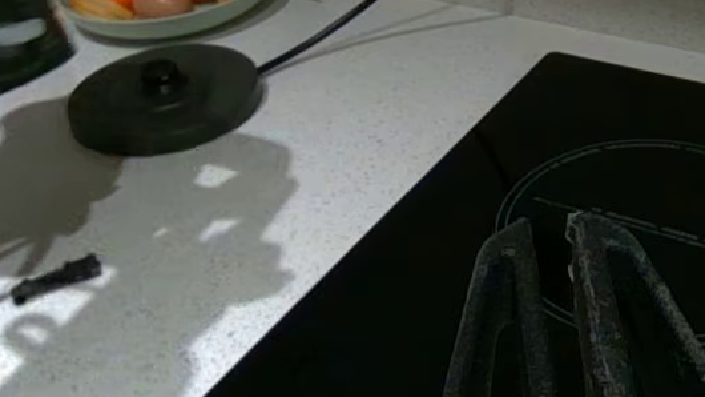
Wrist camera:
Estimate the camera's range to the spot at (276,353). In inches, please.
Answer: Around 18.4 in.
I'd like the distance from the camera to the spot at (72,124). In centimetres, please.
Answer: Around 67.9 cm.
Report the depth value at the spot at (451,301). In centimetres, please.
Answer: Around 47.4 cm.
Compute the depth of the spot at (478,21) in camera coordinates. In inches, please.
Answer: Around 29.4 in.
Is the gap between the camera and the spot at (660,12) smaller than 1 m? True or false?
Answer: True.
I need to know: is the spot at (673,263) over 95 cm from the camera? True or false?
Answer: False.
